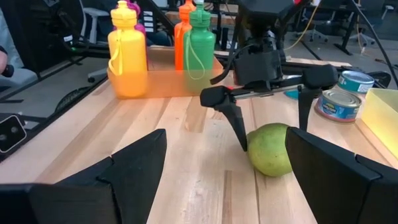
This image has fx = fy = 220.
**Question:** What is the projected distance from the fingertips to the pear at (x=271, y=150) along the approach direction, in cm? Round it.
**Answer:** About 15 centimeters.

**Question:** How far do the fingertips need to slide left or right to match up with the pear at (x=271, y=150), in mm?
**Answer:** 69 millimeters to the right.

